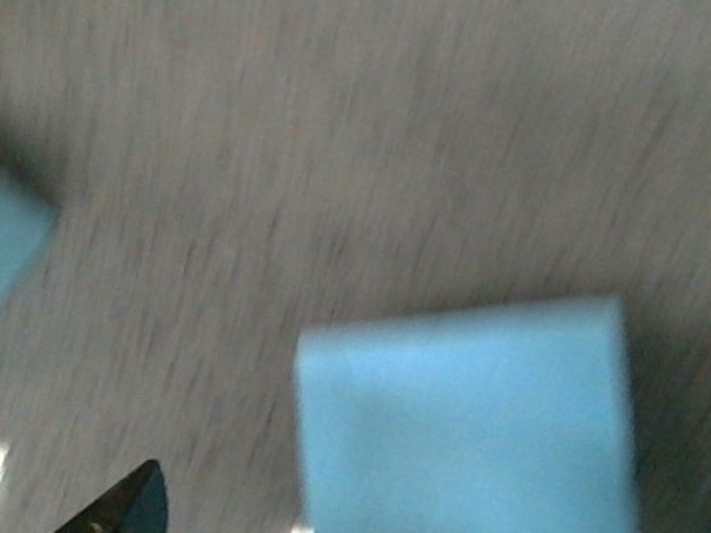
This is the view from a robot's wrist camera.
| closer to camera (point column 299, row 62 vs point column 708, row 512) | point column 708, row 512 |
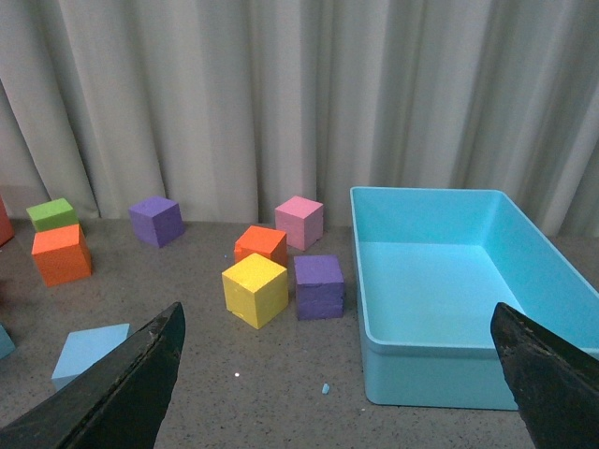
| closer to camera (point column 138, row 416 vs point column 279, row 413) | point column 138, row 416 |
